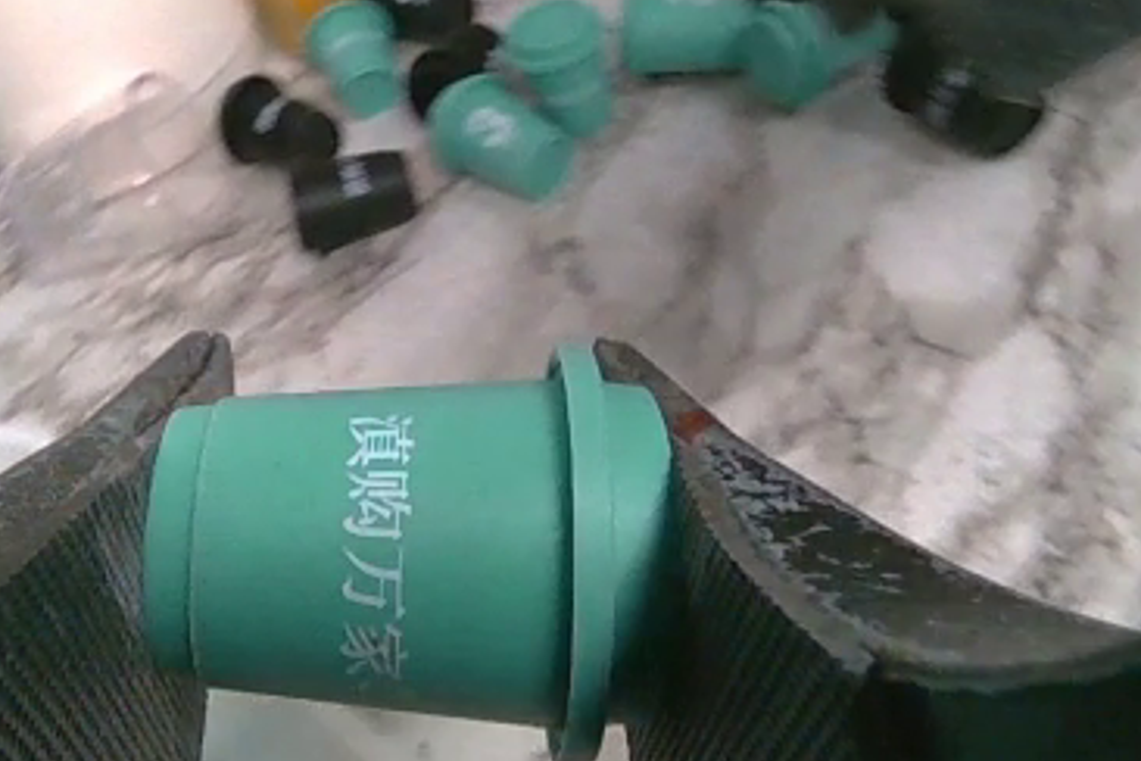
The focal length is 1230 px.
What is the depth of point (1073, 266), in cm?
32.6
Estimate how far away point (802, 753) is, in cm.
6.5
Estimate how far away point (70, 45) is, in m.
0.461
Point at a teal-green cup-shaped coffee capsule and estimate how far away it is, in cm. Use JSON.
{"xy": [674, 32], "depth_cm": 42.1}
